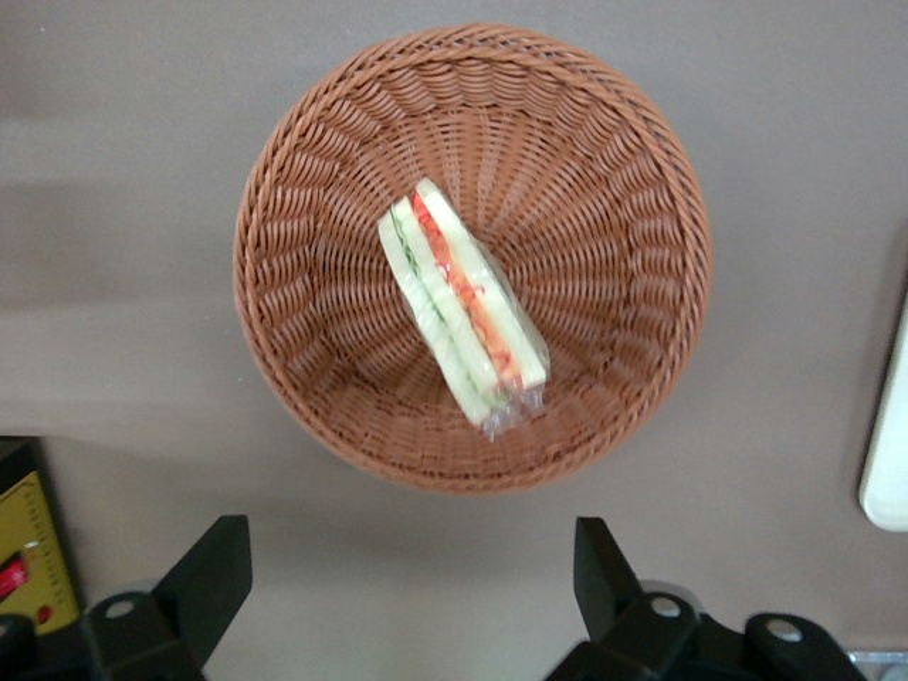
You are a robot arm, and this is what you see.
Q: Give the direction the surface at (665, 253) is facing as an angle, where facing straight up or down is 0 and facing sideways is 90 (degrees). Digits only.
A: 65
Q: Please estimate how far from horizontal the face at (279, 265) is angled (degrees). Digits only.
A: 62
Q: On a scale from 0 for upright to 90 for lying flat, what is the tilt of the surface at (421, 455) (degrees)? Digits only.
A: 32
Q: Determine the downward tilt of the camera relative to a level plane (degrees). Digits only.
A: 71
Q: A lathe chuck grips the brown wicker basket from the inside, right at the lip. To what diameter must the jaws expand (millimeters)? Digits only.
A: 273
